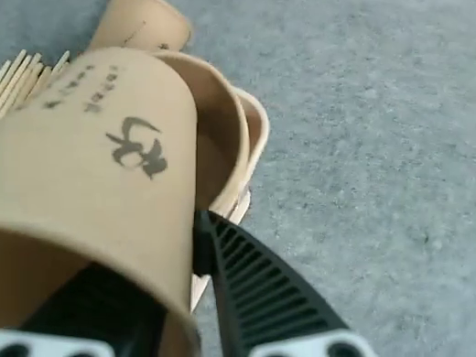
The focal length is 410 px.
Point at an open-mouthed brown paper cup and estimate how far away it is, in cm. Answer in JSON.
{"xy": [138, 20], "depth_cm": 29.8}
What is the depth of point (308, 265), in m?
0.31
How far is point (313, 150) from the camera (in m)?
0.34
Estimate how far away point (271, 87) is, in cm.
35.5
